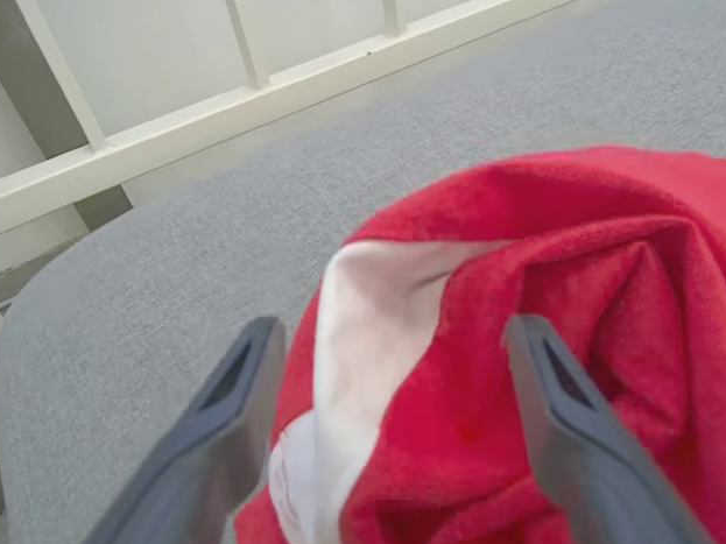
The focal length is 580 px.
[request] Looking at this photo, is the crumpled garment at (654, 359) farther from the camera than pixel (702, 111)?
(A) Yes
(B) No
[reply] (B)
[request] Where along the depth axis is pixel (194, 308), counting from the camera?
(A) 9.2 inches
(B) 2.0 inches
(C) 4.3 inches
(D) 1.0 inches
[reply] (A)
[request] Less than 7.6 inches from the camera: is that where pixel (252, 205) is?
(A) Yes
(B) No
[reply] (B)
